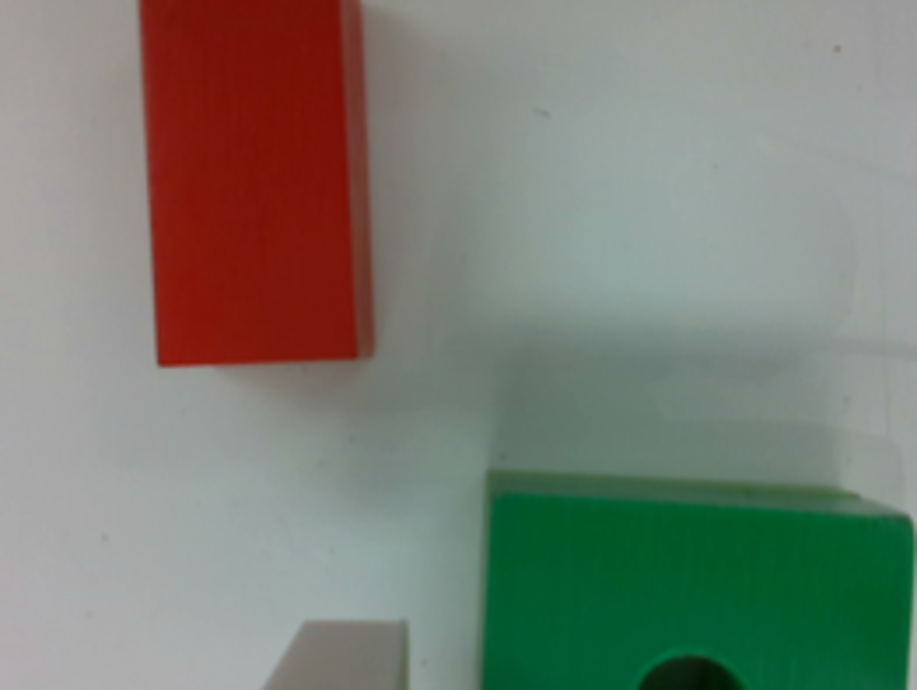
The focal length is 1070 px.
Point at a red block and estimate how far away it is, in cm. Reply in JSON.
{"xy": [253, 64], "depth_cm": 15.0}
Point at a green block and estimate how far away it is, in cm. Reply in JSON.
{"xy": [705, 635], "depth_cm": 15.3}
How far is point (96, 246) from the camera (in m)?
0.179
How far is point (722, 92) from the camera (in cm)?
17.8
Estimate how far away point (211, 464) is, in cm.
18.1
